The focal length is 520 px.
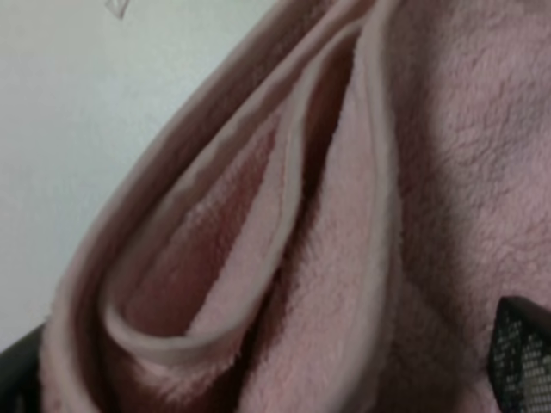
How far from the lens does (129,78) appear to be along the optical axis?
19.2 cm

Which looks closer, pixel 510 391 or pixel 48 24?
pixel 510 391

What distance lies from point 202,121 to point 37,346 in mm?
62

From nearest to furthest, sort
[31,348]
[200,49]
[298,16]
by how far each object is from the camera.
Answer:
[31,348] < [298,16] < [200,49]

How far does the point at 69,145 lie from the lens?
19.7 centimetres

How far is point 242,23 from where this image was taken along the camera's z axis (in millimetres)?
182

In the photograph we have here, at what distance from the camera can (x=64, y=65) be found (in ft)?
0.652

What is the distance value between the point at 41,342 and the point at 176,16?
0.439ft

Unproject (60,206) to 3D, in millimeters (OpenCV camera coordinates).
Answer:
(-80, -1, 196)

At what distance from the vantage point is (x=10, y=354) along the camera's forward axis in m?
0.087

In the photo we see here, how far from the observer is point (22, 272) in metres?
0.198

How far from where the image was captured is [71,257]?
19.4cm

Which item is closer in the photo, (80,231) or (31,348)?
(31,348)

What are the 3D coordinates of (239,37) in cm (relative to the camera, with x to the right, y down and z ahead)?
(-1.3, -5.9, 18.2)

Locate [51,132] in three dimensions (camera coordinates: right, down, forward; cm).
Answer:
(-8.5, -2.8, 19.9)

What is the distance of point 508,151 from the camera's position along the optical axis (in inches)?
4.75

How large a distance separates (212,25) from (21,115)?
8.2 cm

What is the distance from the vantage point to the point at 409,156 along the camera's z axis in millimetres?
121

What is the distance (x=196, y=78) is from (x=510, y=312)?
12.8 cm

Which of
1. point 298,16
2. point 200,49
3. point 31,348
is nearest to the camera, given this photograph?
point 31,348

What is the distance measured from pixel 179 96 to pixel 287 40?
66 mm

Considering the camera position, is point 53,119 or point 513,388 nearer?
point 513,388
